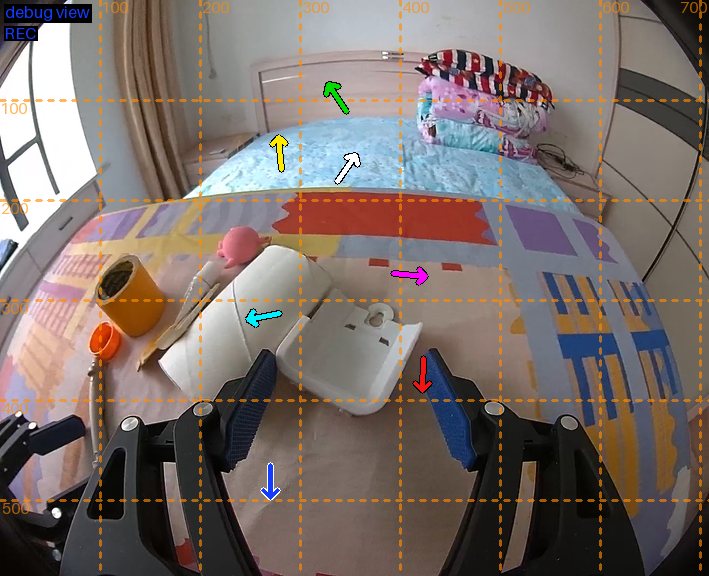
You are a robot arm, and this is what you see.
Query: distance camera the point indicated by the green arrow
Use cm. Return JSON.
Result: {"value_cm": 129.8}
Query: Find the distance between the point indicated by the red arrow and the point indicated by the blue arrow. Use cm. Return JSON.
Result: {"value_cm": 9.2}
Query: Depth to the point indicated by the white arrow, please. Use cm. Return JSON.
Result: {"value_cm": 97.9}
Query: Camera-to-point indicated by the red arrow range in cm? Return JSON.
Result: {"value_cm": 12.7}
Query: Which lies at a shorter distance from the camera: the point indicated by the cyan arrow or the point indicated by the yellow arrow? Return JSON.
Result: {"value": "point indicated by the cyan arrow"}
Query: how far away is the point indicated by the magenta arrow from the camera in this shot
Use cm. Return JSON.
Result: {"value_cm": 17.5}
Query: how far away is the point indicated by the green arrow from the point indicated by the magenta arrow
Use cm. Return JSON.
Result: {"value_cm": 167.4}
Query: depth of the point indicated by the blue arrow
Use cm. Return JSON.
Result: {"value_cm": 9.4}
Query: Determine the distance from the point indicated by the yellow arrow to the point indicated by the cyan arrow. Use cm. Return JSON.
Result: {"value_cm": 152.2}
